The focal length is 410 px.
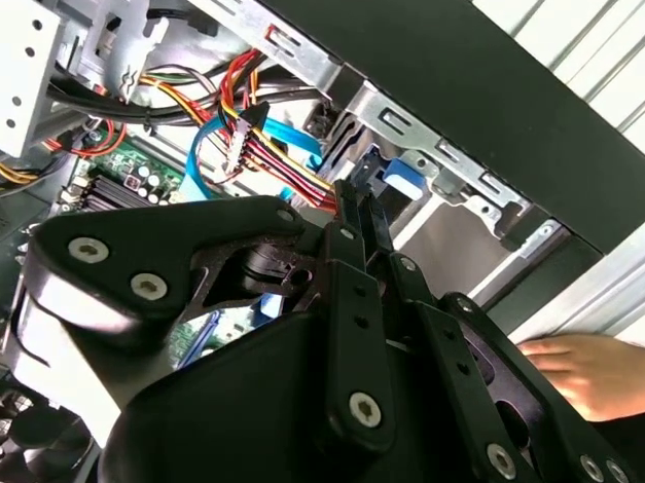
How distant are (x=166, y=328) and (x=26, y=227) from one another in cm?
33.0

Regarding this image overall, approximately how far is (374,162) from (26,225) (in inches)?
11.80

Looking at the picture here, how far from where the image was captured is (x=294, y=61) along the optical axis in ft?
0.450

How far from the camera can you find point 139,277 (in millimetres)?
71

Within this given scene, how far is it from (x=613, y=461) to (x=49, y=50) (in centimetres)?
20.3

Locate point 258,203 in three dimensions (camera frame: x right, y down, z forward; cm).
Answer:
(-1.8, -1.1, 11.4)

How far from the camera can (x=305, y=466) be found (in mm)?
60

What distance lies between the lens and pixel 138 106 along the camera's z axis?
25.7cm

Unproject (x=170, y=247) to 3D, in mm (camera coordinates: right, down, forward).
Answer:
(-30, 1, 81)

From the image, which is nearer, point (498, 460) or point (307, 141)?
point (498, 460)

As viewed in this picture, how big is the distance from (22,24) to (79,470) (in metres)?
0.343

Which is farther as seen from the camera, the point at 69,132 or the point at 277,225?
the point at 69,132

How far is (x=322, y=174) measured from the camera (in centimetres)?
22.4

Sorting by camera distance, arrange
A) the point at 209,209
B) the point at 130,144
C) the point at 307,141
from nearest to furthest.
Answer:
the point at 209,209 < the point at 307,141 < the point at 130,144

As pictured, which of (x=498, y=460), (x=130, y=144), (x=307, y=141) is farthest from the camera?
(x=130, y=144)

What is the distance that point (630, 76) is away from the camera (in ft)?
0.972

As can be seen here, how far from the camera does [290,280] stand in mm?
115

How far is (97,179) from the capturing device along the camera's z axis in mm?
319

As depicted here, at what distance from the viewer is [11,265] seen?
33.6 centimetres

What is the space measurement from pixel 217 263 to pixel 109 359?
0.034m

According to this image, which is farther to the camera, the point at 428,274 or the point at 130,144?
the point at 130,144

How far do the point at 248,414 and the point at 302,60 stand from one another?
0.378 ft

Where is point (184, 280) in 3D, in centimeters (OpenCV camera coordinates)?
(-2.6, 0.7, 7.6)
